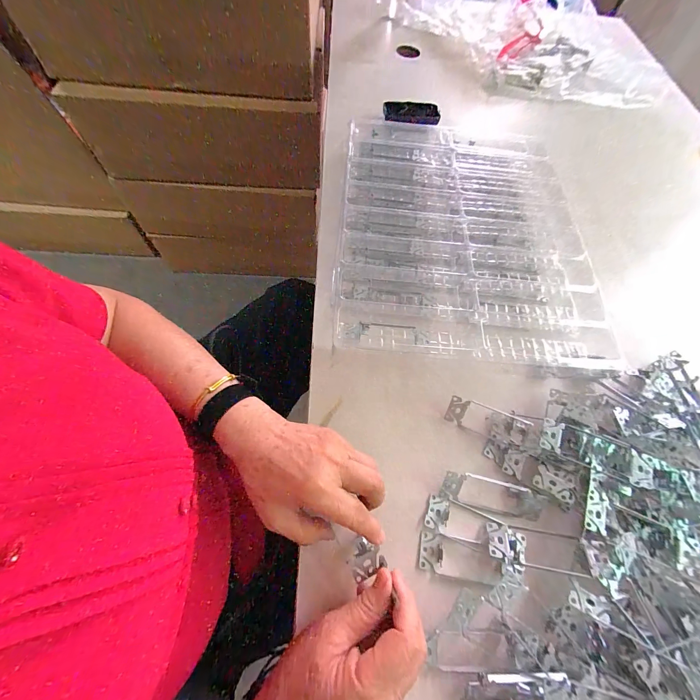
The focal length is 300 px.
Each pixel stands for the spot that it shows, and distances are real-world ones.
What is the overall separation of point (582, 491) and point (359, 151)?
0.536m

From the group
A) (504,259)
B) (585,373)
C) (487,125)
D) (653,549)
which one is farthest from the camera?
(487,125)

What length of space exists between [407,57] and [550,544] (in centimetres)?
99.6

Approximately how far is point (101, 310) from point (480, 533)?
440mm

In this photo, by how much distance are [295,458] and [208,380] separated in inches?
4.78

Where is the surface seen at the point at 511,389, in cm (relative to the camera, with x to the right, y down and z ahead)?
(20.9, 5.1, 39.4)

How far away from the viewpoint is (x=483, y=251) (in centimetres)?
43.1

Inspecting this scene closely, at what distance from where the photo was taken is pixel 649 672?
0.788 ft

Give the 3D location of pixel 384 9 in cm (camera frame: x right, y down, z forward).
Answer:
(8.6, -85.0, 76.0)

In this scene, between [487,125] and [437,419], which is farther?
[487,125]

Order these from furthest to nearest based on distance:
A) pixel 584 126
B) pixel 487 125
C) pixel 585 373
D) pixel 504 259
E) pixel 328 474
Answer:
1. pixel 487 125
2. pixel 584 126
3. pixel 504 259
4. pixel 585 373
5. pixel 328 474

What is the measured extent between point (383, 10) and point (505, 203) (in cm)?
71.3

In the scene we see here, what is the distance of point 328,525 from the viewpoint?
28.9 cm

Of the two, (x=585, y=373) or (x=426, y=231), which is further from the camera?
(x=426, y=231)

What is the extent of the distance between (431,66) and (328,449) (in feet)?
3.082

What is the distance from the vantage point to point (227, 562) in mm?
300

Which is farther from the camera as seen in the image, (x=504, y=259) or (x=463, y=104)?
(x=463, y=104)

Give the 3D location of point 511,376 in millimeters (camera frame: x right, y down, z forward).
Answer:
(209, 34, 394)

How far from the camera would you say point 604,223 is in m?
0.519

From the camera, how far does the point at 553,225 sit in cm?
45.0

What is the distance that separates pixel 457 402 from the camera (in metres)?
0.357

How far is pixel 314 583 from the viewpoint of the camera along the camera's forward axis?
0.289 meters

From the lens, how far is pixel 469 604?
0.882 ft
